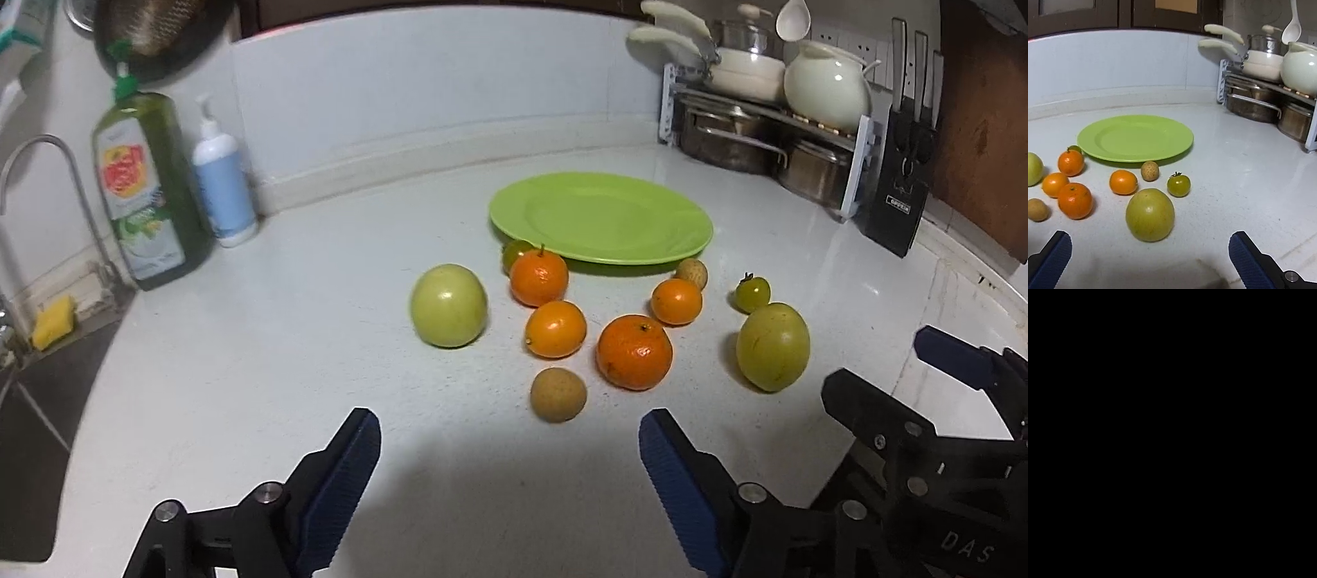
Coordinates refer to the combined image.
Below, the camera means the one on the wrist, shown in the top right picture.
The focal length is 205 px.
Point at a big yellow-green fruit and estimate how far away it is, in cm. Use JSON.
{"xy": [1149, 219], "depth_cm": 17.7}
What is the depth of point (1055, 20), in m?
0.458
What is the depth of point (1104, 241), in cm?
19.6
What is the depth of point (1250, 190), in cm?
27.1
